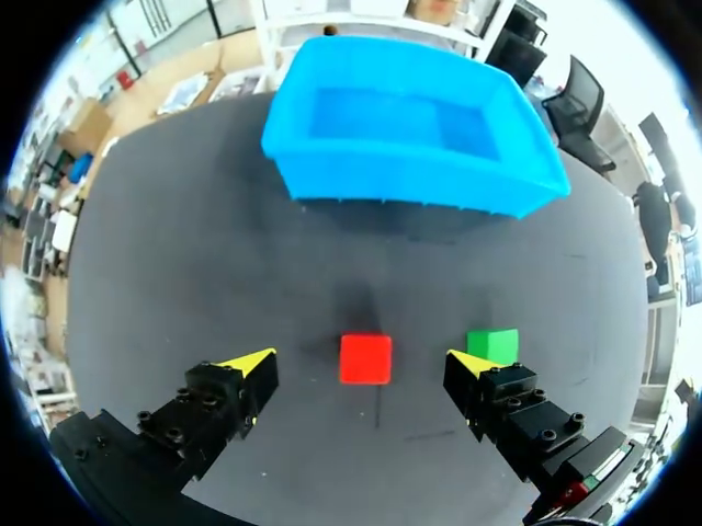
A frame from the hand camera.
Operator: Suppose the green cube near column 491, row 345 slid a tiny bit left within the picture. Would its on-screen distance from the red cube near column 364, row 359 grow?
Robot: no
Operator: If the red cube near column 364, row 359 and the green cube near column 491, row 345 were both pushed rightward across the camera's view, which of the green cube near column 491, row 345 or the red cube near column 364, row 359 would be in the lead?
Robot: the green cube
